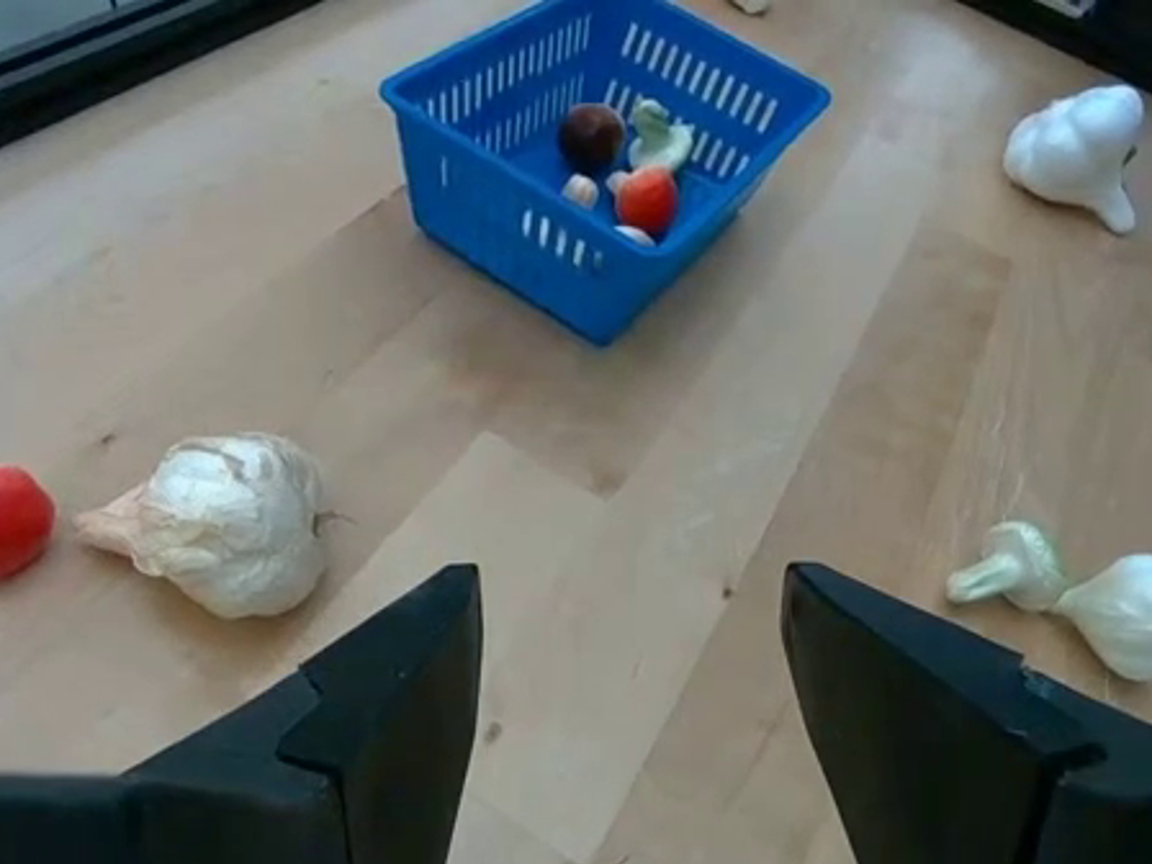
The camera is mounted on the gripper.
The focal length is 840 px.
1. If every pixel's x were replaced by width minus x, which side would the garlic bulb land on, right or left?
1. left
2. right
2.
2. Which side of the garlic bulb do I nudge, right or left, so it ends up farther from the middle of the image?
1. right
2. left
1.
